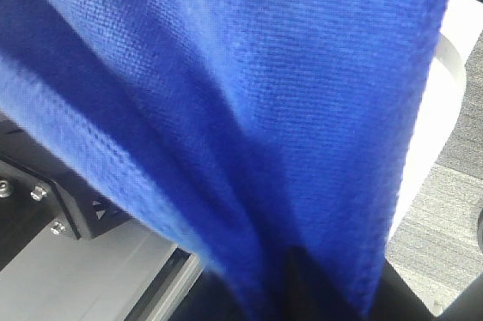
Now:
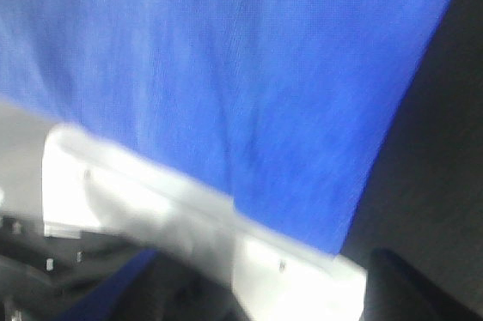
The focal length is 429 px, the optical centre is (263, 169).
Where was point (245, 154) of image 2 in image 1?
out of view
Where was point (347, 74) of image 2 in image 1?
out of view
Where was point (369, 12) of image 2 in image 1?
out of view
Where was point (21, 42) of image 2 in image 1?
out of view
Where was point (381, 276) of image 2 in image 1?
on the gripper
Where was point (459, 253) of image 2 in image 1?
out of view
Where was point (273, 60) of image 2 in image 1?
out of view
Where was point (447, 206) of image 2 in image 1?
out of view
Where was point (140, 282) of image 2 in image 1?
on the gripper
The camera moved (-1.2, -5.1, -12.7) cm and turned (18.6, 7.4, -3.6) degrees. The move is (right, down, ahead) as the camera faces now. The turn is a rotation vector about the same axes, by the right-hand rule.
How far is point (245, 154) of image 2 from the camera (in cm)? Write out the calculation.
Match in image 1: out of view, so can't triangulate
Estimated depth ≈ 23.8 cm
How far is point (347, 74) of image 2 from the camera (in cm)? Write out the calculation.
Match in image 1: out of view, so can't triangulate
Estimated depth ≈ 20.1 cm
